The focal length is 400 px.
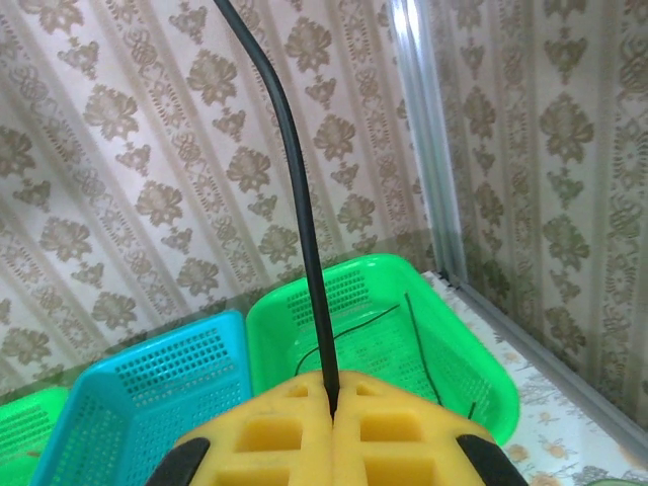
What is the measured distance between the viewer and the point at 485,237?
0.625 metres

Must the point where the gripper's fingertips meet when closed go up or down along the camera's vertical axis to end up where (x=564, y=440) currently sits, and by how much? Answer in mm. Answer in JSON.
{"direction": "down", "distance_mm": 177}

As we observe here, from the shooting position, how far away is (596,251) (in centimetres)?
41.2

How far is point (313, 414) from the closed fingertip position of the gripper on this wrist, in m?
0.023

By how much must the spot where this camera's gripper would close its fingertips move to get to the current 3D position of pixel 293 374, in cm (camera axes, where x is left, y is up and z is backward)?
(5.3, -16.7, -51.5)

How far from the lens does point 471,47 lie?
0.477 meters

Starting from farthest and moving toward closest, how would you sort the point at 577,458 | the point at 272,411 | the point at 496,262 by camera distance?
the point at 496,262 → the point at 577,458 → the point at 272,411

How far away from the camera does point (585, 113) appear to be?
36.2 cm

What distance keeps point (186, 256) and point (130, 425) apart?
27.4 cm

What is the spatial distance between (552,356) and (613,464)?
16.6cm

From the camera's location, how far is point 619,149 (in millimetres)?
343

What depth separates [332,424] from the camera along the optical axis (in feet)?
0.229

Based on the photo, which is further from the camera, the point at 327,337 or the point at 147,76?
the point at 147,76

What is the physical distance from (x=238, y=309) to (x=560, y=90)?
55.6cm

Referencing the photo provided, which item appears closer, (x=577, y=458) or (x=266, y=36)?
(x=577, y=458)

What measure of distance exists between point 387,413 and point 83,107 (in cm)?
58.2

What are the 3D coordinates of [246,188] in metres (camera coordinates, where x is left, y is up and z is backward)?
(0.124, 0.083, -0.608)

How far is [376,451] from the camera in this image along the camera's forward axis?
0.061m

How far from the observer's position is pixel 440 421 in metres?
0.068

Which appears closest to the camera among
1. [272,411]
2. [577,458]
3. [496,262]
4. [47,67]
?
[272,411]

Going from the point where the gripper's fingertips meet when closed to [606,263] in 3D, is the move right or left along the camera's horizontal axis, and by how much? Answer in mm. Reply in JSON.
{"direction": "right", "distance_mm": 290}

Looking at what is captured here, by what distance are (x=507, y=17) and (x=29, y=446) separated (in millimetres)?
876

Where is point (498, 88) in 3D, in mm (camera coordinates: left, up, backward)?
(-202, 181, -461)

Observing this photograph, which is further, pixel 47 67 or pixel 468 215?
pixel 468 215

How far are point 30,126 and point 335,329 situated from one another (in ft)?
1.702

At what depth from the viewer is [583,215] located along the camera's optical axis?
1.350ft

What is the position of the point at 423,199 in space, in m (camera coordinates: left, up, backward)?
(-0.172, 0.076, -0.702)
